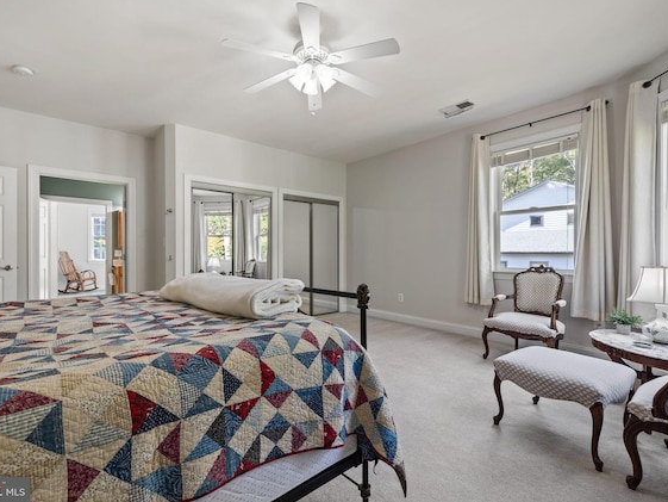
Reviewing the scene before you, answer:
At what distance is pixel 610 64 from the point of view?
2886mm

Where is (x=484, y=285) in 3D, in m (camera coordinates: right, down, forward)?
(1.75, 0.40, 4.03)

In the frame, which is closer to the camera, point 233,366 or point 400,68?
point 233,366

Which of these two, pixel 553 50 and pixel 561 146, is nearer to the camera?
pixel 553 50

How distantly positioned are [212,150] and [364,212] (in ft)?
8.26

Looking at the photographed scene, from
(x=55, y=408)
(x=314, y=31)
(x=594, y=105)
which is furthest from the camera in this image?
(x=594, y=105)

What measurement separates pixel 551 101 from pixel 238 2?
10.6ft

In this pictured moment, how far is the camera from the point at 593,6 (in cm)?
218

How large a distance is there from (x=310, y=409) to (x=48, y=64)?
3.40 meters

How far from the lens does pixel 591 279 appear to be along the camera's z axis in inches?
126

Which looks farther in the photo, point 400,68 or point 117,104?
point 117,104

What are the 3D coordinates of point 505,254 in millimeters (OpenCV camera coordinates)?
(2037, 43, 4108)

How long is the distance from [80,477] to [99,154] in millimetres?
4367

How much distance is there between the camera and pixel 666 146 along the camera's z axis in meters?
2.77

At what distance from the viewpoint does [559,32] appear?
2421 mm

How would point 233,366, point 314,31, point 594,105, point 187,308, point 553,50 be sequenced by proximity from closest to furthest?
point 233,366
point 187,308
point 314,31
point 553,50
point 594,105

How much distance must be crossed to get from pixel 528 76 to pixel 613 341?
7.44 ft

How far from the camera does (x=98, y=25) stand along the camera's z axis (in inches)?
88.8

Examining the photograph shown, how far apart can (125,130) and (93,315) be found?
346 centimetres

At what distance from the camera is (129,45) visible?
2485 millimetres

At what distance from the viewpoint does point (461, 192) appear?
4368mm

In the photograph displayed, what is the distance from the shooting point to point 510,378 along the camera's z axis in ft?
6.76

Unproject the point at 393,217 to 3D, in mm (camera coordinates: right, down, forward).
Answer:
(896, -502, 5186)
